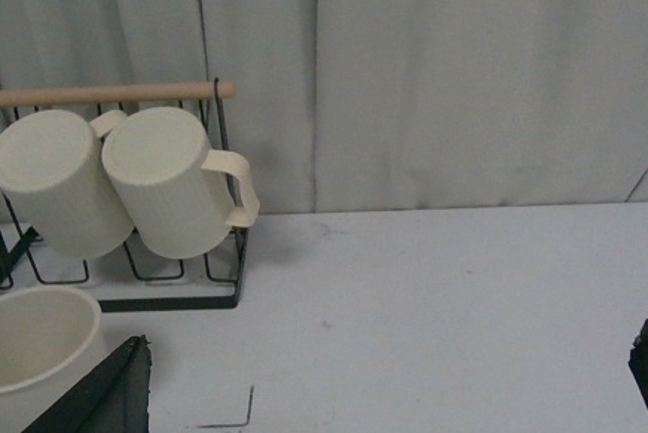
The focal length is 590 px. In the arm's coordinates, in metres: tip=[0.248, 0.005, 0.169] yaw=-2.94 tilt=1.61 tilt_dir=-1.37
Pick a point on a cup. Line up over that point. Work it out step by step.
Cup: pixel (24, 347)
Spot straight below the gripper: below the picture
Gap right in the picture ≈ -0.218 m
Gap up in the picture ≈ 0.234 m
Picture right, in the arm's axes = (cos(yaw), sin(yaw)) = (cos(-2.94), sin(-2.94)) = (-0.980, -0.200)
Picture up, in the arm's axes = (-sin(yaw), cos(yaw)) = (0.200, -0.980)
Move = gap right · picture right + gap up · picture up = -0.218 · (-0.980, -0.200) + 0.234 · (0.200, -0.980) = (0.260, -0.186) m
Goal = tip + move = (0.248, 0.005) + (0.260, -0.186) = (0.508, -0.181) m
Length of the move = √(0.260² + (-0.186)²) = 0.320 m
Already lined up (within 0.02 m)? 0.320 ≥ 0.02, so no
